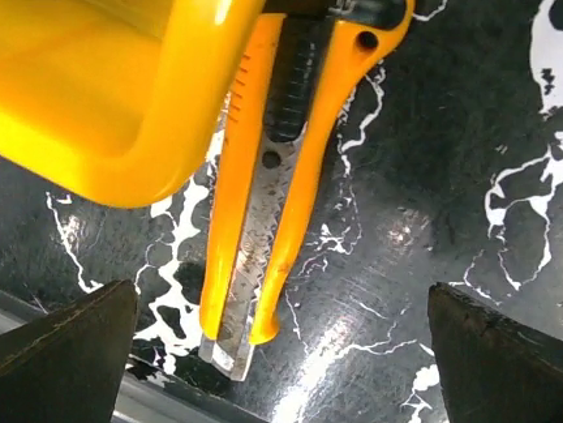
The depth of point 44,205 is 192 mm.
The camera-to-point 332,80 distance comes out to 127 mm.
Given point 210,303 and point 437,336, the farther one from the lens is point 210,303.
